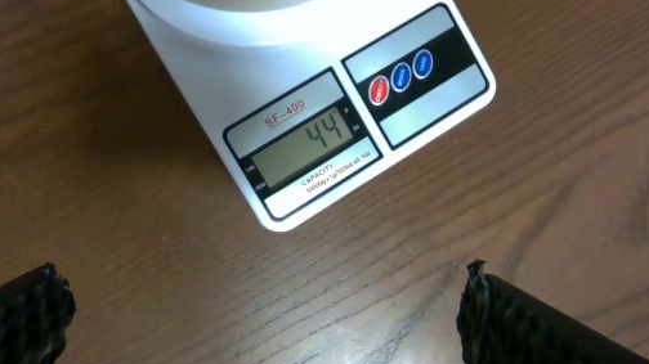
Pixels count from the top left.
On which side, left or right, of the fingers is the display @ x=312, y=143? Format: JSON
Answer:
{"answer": "right"}
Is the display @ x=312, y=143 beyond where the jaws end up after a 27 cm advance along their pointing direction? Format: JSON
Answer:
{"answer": false}
